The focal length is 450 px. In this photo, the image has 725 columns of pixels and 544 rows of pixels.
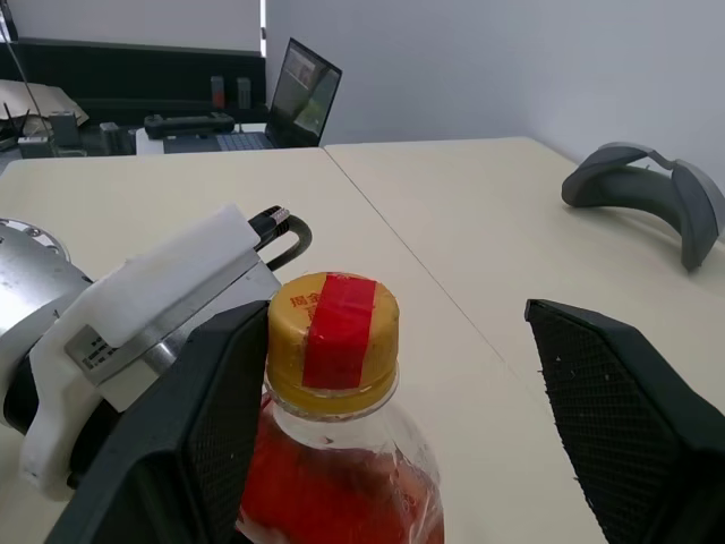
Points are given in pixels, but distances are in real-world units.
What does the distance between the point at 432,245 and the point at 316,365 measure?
1.229 feet

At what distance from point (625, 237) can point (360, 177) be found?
31.6 cm

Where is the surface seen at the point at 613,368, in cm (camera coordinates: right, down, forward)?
(4.2, 1.6, 7.2)

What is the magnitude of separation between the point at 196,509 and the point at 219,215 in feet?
0.217

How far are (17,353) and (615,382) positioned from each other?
0.159 metres

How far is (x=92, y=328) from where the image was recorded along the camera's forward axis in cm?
9.3

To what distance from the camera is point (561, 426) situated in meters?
0.087

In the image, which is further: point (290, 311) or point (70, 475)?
point (70, 475)

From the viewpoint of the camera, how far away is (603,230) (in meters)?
0.507

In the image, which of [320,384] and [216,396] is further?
[320,384]

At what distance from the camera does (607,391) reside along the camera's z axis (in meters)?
0.072

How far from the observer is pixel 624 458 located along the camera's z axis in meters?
0.068

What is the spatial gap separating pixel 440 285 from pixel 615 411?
0.329 metres

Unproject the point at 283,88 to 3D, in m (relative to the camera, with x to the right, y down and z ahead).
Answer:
(-0.152, -0.388, 0.942)

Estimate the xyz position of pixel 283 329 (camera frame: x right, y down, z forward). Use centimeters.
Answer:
(-1.4, 1.1, 8.7)

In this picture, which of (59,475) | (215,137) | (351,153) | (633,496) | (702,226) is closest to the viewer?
(633,496)

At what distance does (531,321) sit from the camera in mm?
101

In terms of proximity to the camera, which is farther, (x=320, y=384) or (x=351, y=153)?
(x=351, y=153)

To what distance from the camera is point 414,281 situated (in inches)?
15.62

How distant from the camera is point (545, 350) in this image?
0.312ft

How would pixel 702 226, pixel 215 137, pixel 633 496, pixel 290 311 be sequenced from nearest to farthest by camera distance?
pixel 633 496, pixel 290 311, pixel 702 226, pixel 215 137

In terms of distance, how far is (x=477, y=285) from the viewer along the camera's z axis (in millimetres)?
402
